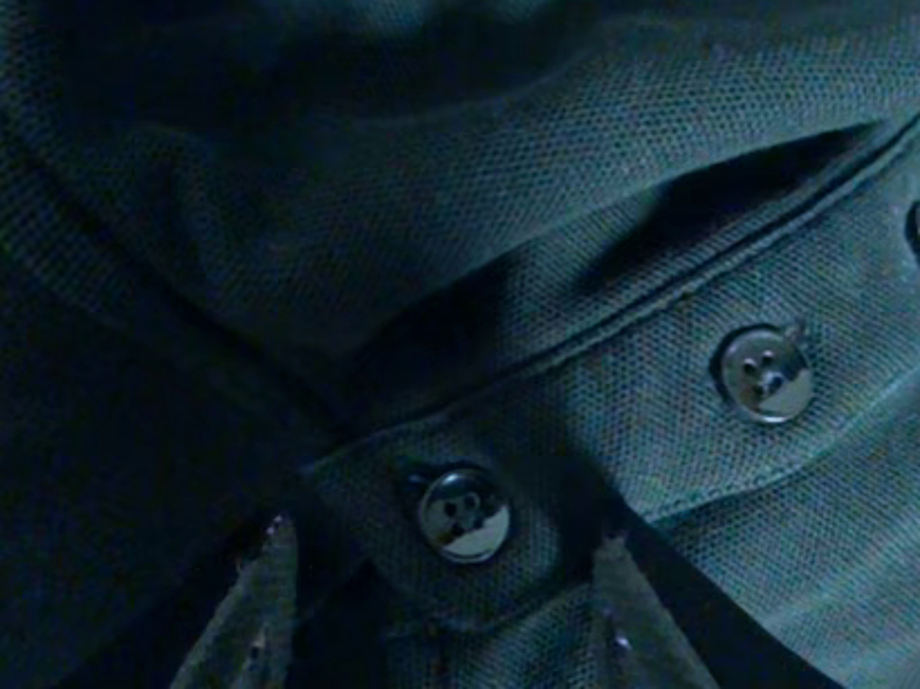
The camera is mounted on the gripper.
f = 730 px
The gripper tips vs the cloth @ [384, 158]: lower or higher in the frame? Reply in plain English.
In the frame, the gripper tips appear lower than the cloth @ [384, 158].
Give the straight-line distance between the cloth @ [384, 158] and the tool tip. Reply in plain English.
Approximately 0.050 metres.
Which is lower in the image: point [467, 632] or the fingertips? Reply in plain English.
Point [467, 632] is lower in the image.
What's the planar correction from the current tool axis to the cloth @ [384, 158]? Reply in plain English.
It's 0.004 metres left and 0.049 metres up in the gripper's frame.
